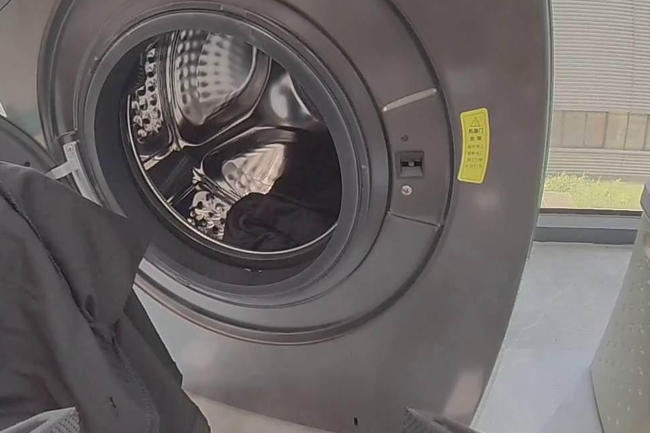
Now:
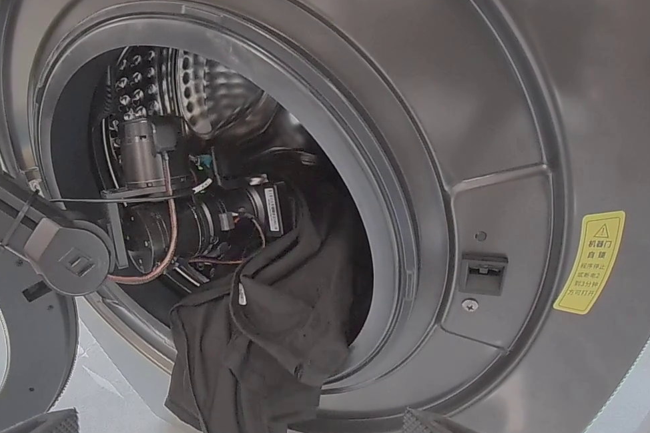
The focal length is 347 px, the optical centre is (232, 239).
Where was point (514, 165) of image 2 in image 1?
[418, 90]
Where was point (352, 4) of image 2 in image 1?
[320, 5]
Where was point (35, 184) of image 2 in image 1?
[69, 146]
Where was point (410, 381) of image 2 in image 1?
[377, 269]
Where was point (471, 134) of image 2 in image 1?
[389, 74]
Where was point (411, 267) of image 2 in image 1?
[364, 166]
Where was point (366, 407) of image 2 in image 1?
[346, 305]
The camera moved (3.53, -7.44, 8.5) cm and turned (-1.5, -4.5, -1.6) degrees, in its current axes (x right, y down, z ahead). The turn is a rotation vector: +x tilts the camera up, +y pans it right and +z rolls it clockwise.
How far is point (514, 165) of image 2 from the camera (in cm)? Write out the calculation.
Same point in image 1: (418, 90)
Lens distortion: too large to triangulate
Estimated depth ≈ 10.8 cm
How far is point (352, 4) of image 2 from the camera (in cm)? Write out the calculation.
Same point in image 1: (320, 5)
Lens distortion: too large to triangulate
Estimated depth ≈ 10.8 cm
